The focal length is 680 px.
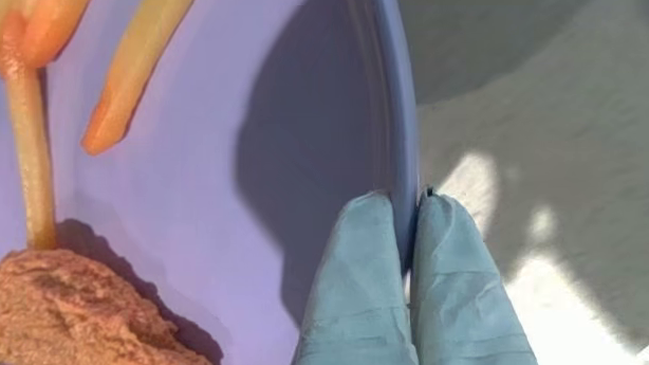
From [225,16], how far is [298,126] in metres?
0.033

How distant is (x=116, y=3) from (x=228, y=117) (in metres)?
0.048

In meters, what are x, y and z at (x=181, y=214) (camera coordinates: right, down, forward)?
(-0.039, 0.009, 0.188)

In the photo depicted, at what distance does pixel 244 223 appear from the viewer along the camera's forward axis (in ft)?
0.574

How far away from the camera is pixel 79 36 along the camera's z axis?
7.81 inches

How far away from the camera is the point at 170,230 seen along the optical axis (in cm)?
19.0

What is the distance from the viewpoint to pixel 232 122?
172 mm

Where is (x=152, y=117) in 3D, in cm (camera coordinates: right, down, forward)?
(-4.7, -1.7, 18.8)

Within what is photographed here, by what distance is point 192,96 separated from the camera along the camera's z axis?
178 millimetres

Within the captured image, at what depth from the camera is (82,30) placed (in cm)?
19.7

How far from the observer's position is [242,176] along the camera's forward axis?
17.3 centimetres

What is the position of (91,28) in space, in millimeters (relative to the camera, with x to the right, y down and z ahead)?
(-65, -42, 195)

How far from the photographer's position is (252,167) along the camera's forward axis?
6.70 inches

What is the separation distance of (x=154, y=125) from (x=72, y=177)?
4.0 cm

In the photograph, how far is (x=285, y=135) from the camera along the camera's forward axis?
0.530ft
